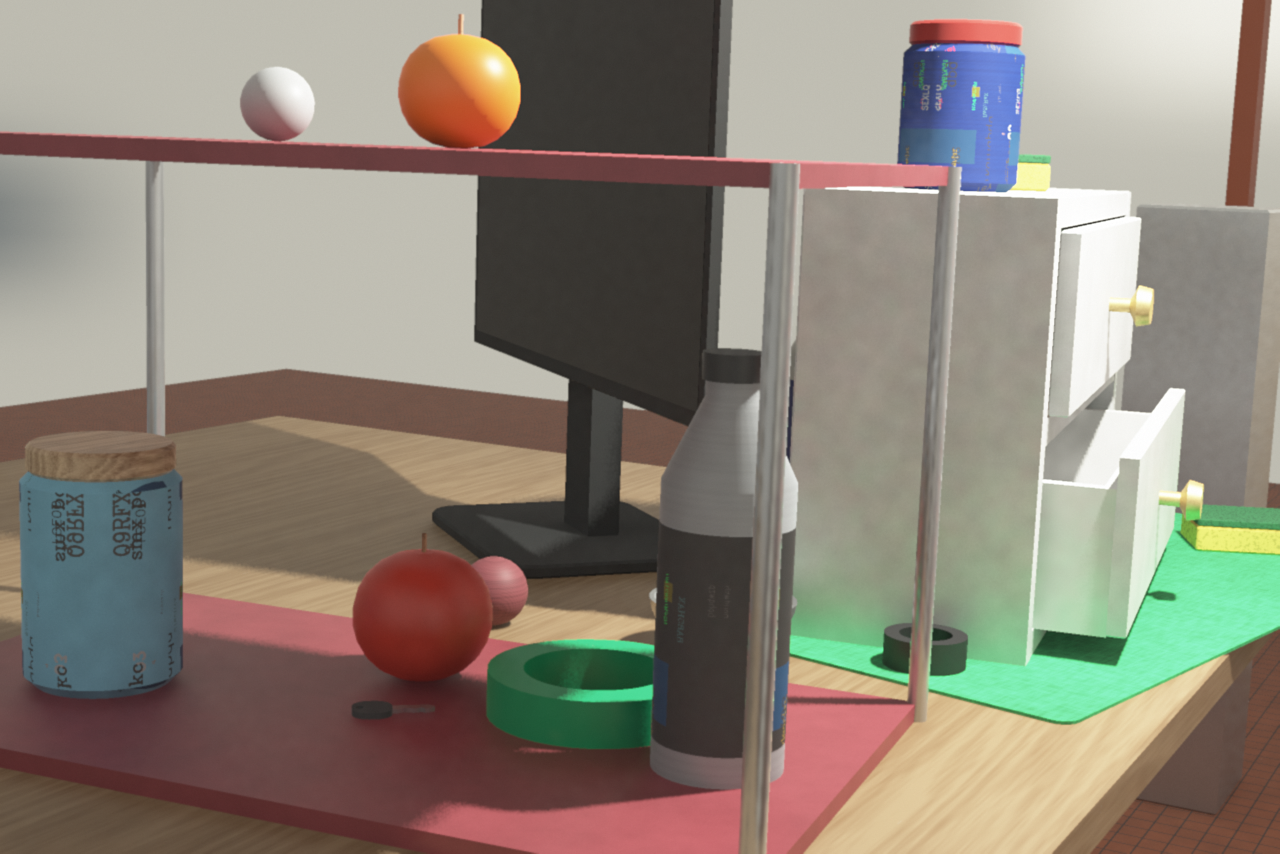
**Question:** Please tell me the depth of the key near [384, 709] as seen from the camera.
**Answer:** 919 mm

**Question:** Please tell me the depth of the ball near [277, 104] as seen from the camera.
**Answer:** 958 mm

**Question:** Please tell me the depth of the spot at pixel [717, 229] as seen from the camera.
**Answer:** 1110 mm

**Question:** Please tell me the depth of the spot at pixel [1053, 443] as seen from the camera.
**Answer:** 1432 mm

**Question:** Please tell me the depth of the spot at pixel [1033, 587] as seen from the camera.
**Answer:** 1082 mm

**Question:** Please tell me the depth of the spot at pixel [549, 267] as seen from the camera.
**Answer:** 1397 mm

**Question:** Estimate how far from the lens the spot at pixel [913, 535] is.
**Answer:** 1093 mm

